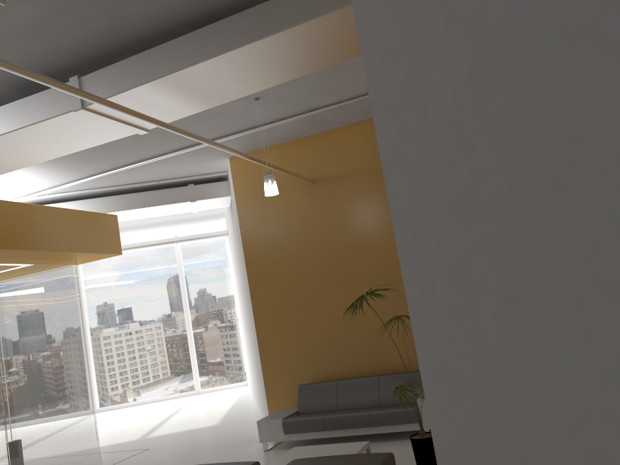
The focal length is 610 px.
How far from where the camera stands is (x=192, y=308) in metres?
17.5

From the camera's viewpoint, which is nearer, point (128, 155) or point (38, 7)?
point (38, 7)

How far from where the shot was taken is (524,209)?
3.55 ft

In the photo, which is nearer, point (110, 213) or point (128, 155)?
point (128, 155)

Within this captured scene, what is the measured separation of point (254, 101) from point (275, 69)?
2.06 metres

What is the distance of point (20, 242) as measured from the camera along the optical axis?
840 cm

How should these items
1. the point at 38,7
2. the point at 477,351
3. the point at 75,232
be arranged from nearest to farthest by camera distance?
1. the point at 477,351
2. the point at 38,7
3. the point at 75,232

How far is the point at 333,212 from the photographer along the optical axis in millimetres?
9332

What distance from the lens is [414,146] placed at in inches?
61.8

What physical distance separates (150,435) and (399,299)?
568 cm

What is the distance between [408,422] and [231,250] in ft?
26.8

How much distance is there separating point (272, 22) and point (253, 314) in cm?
566

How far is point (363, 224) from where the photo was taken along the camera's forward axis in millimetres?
9152

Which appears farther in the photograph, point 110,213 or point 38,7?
point 110,213

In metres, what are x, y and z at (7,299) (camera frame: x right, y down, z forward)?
(-4.32, 0.96, 8.58)

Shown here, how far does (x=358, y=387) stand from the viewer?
8.61 metres

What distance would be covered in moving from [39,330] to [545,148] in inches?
366

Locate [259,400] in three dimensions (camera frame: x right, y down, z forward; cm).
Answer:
(-99, 331, 1191)

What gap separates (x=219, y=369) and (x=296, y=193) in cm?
929

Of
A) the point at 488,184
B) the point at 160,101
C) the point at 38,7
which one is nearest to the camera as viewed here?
the point at 488,184

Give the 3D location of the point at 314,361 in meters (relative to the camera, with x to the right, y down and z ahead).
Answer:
(0.07, 1.98, 9.31)

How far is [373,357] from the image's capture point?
898cm

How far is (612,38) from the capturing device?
0.81 metres
